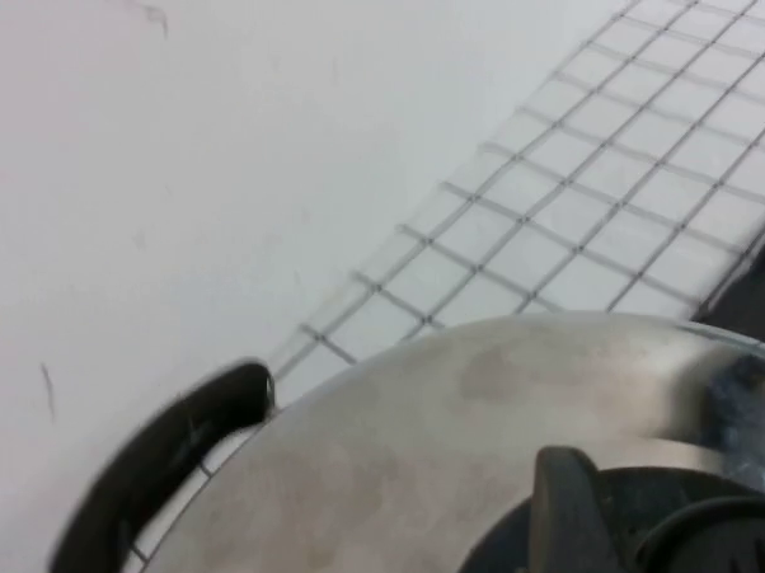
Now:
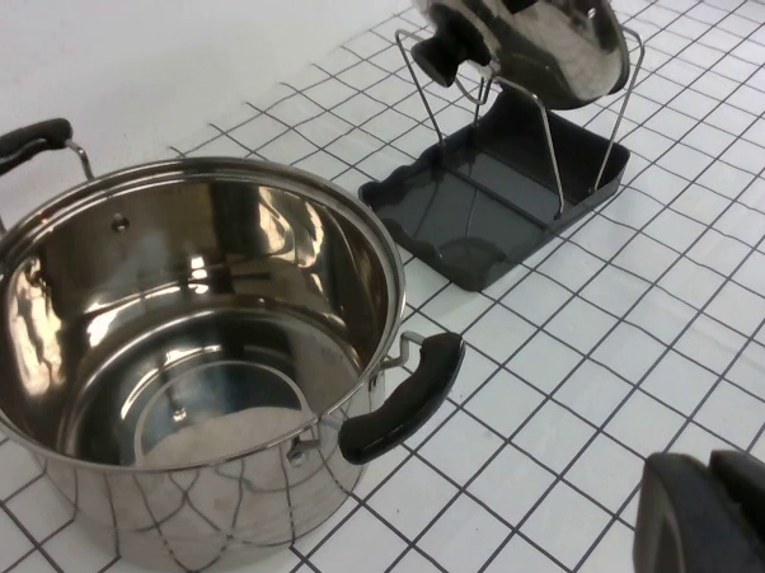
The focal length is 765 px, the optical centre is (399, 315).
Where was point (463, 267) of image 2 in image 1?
out of view
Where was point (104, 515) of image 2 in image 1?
out of view
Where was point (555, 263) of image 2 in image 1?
out of view
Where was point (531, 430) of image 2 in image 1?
out of view
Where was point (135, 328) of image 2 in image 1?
out of view
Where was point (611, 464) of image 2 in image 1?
out of view
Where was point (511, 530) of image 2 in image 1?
out of view
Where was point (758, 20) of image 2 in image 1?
out of view
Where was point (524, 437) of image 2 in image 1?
out of view
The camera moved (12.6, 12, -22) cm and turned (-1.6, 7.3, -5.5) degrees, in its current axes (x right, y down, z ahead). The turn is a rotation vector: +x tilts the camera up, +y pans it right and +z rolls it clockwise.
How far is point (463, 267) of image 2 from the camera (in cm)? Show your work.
Match in image 1: out of view, so can't triangulate
Depth ≈ 63.3 cm
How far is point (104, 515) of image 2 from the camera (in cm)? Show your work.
Match in image 1: out of view, so can't triangulate
Depth ≈ 39.7 cm
